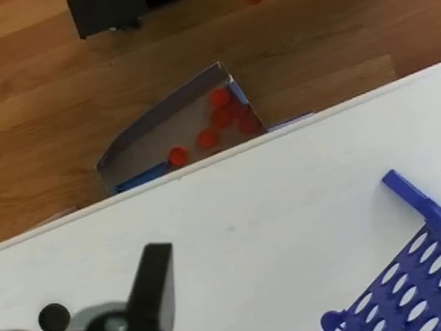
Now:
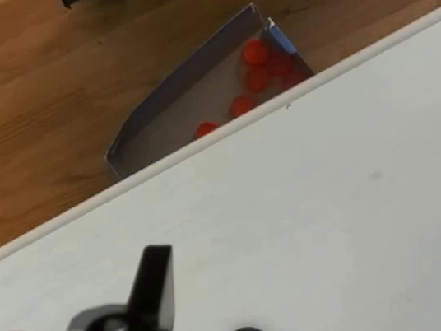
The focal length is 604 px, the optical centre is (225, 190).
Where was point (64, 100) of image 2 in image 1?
[77, 108]
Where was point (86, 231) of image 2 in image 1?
[48, 243]
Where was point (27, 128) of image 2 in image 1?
[46, 127]
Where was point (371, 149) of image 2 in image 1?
[228, 213]
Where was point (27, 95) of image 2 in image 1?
[48, 101]
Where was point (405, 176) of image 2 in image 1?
[248, 232]
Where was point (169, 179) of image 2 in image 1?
[101, 217]
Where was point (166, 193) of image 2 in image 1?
[99, 225]
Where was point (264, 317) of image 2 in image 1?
hidden
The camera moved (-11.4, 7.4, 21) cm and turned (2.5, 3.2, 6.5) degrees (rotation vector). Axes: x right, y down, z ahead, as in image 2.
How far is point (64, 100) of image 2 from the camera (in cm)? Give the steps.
Same point in image 1: (77, 108)
Lens distortion: small
Corrected for the turn = (77, 108) rotated by (-2.5, -3.2, -6.5) degrees = (35, 153)
Shift in y = 153 - 100 = 53 px
Pixels from centre = 153 - 190 = -37 px
Depth = (focal length × move down - pixels from centre × move ahead) / shift = (604 × 7.4 - (-37) × 21) / 53 = (4469.6 - (-777)) / 53 = 5246.6 / 53 = 99.0 cm
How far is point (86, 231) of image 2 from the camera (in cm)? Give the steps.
Same point in image 1: (48, 243)
Lens distortion: small
Corrected for the turn = (48, 243) rotated by (-2.5, -3.2, -6.5) degrees = (19, 293)
Shift in x = 19 - 86 = -67 px
Pixels from centre = 19 - 225 = -206 px
Depth = (focal length × move right - pixels from centre × move ahead) / shift = (604 × (-11.4) - (-206) × 21) / (-67) = (-6885.6 - (-4326)) / (-67) = -2559.6 / (-67) = 38.2 cm
